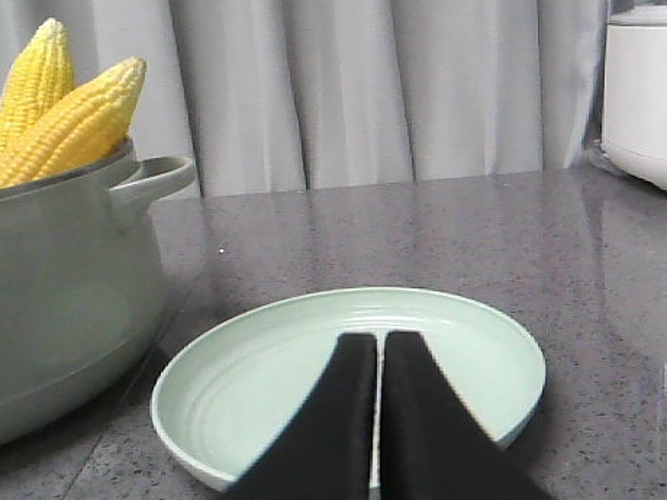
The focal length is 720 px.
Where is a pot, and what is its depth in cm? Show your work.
Location: (41, 278)
Edges: (13, 187), (83, 402)
Size in the image = sqrt((83 - 13)^2 + (402 - 187)^2) = 226 px
Actual size: about 11.9 cm
Distance = focal length * actual size / size in the image = 720 * 11.9 / 226 = 37.9 cm
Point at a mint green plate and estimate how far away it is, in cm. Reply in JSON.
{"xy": [225, 397], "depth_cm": 38.4}
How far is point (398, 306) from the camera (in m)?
0.453
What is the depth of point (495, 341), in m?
0.398
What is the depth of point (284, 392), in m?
0.390
